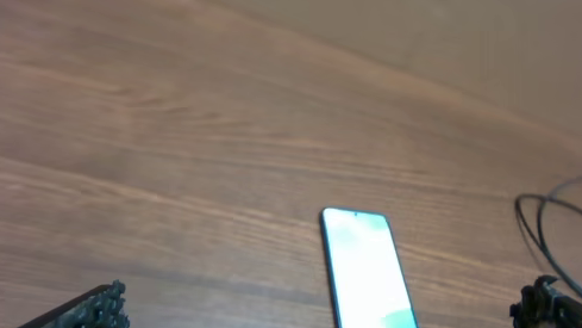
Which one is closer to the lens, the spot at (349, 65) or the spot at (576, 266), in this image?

The spot at (576, 266).

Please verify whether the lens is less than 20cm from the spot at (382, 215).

No.

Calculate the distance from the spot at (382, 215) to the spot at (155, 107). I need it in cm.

26.2cm.

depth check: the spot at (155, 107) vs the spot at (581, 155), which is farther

The spot at (581, 155).

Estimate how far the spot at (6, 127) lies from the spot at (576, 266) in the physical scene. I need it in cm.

64.2cm.

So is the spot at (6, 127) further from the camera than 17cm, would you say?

Yes.

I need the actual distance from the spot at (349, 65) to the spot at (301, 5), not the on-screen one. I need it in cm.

11.7cm.

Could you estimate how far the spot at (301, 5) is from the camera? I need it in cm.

60.0cm.

